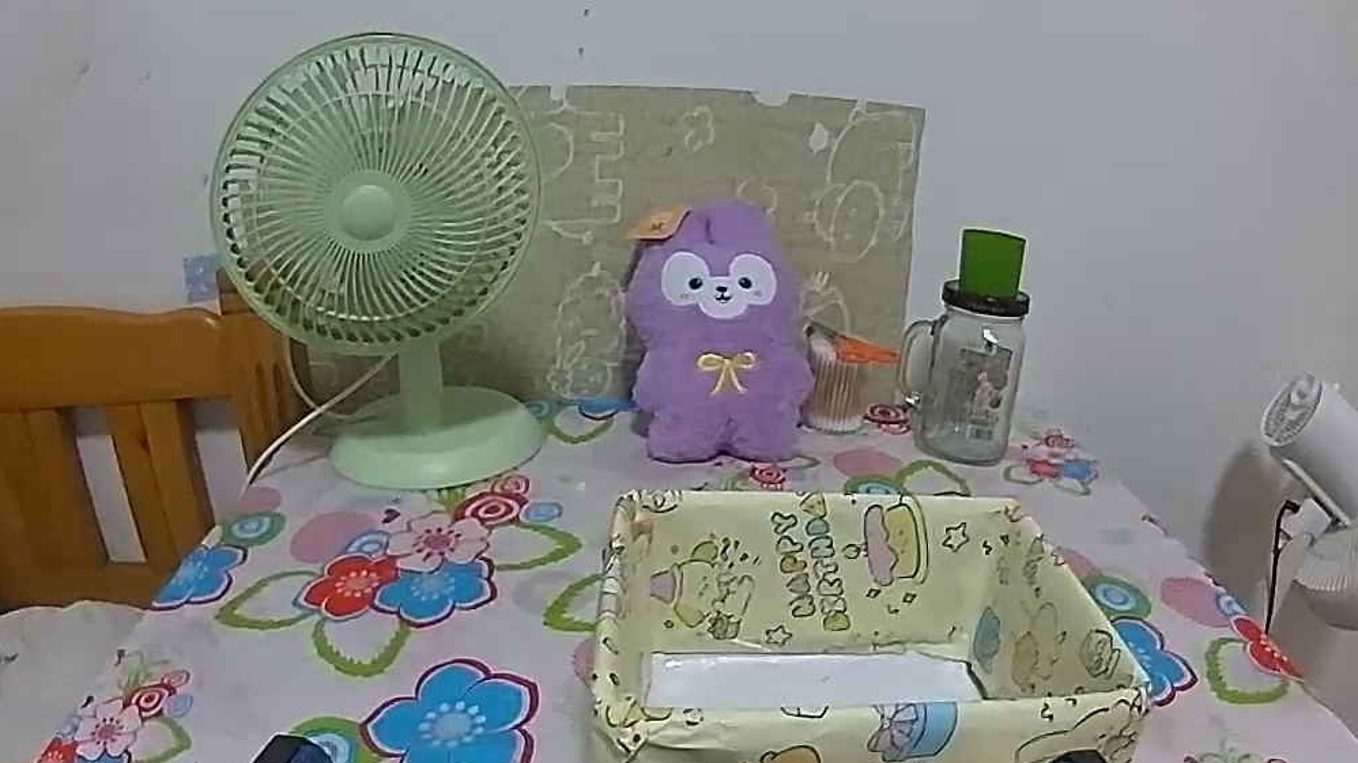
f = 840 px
To set a block down between the green desk fan and the purple plush toy in the image, which side of the green desk fan should it go on, right or left? -> right
If a zoomed-in crop is centered on the green desk fan and I want it on the purple plush toy instead, which way do I slide the crop, right or left? -> right
